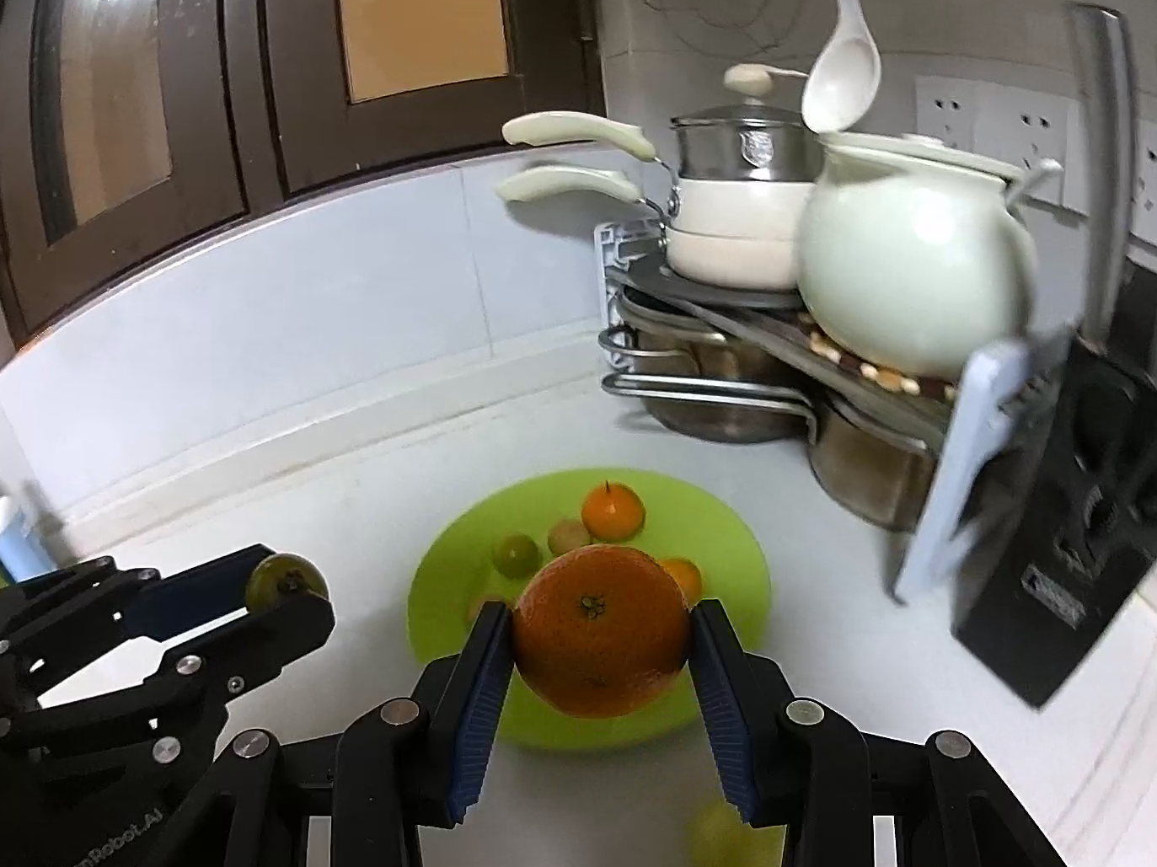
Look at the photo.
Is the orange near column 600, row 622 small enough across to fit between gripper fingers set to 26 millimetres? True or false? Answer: false
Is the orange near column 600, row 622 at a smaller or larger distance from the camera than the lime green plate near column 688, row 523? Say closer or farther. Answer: closer
